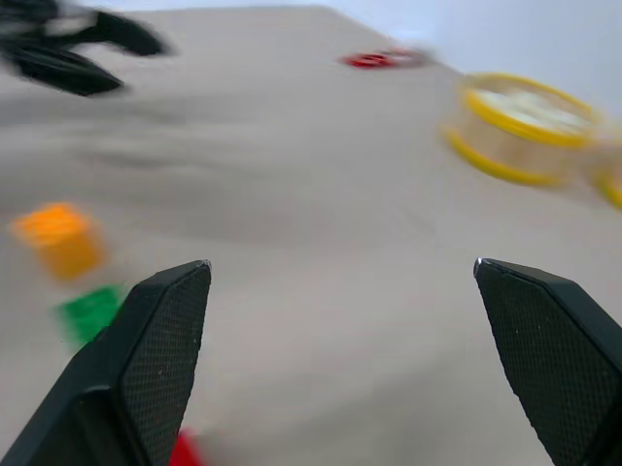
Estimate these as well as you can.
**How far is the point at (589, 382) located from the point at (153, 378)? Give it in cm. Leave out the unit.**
7.2

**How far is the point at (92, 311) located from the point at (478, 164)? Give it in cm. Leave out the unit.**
40.2

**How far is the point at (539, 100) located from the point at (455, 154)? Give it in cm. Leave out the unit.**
11.5

